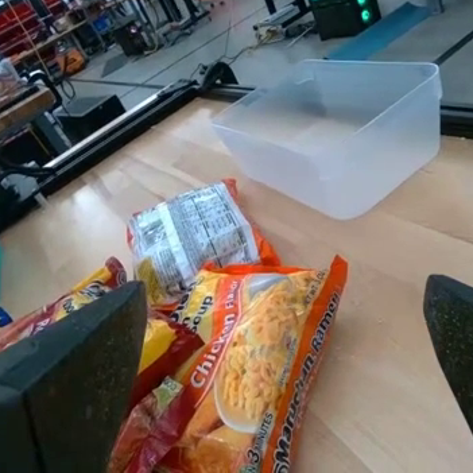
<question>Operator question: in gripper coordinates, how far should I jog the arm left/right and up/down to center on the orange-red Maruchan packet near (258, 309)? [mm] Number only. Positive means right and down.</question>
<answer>-1, 68</answer>
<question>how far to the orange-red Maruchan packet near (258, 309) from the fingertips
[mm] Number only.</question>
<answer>130</answer>
